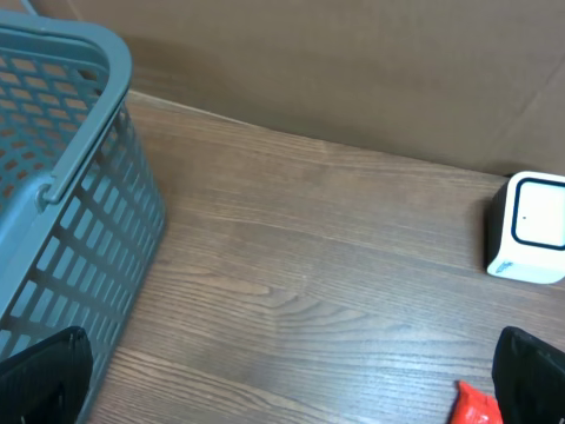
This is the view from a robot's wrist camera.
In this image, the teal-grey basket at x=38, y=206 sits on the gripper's left.
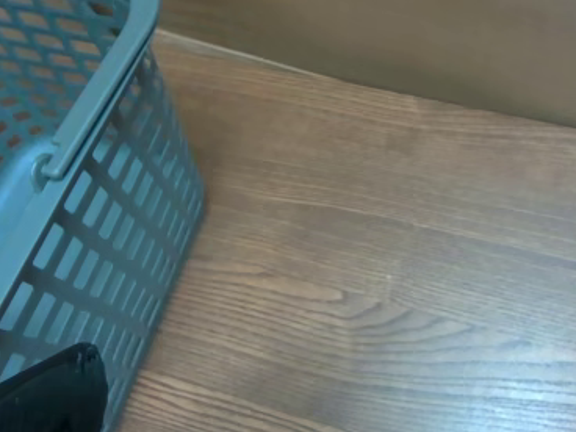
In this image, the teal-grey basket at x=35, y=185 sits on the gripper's left.
